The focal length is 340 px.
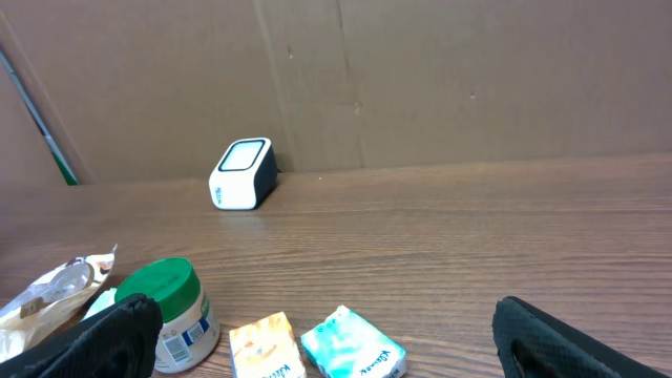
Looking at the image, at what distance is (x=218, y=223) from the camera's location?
0.559 metres

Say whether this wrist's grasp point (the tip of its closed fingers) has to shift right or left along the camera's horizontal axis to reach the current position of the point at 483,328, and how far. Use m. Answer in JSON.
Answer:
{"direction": "right", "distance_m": 0.130}

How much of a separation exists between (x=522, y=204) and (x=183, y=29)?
0.652 metres

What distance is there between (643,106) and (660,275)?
307mm

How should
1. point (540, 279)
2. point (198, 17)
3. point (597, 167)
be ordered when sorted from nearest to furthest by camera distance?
1. point (540, 279)
2. point (597, 167)
3. point (198, 17)

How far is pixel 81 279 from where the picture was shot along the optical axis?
402 mm

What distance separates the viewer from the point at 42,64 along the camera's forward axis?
0.800 meters

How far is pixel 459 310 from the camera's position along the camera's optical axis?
31.4 centimetres

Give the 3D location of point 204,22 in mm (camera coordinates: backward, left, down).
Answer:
(-620, 236, -302)

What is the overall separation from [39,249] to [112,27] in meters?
0.451

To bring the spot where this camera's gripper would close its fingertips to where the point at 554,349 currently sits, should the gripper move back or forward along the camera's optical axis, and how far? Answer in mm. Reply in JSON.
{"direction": "back", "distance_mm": 23}

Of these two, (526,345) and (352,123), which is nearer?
(526,345)

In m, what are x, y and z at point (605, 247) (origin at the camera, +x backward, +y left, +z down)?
(-0.352, -0.285, 0.062)

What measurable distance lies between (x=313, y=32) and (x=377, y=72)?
5.01 inches

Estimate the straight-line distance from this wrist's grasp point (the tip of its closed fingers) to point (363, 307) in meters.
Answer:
0.261

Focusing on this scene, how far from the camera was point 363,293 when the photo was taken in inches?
14.01

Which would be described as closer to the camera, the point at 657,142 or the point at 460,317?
the point at 460,317

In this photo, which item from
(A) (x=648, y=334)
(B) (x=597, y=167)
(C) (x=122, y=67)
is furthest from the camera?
(C) (x=122, y=67)

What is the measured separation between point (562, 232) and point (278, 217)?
1.247 ft

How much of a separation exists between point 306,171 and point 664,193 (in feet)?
1.767

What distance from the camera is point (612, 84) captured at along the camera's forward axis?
19.18 inches

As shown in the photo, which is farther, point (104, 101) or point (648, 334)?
point (104, 101)

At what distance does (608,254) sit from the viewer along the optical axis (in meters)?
0.342

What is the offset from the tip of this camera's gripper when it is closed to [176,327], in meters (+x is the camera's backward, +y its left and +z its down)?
(-0.192, 0.132, 0.083)

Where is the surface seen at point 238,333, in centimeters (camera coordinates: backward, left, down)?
(-30.2, 8.4, 13.0)

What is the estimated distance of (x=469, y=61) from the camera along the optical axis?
20.63 inches

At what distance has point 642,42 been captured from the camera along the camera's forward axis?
458 mm
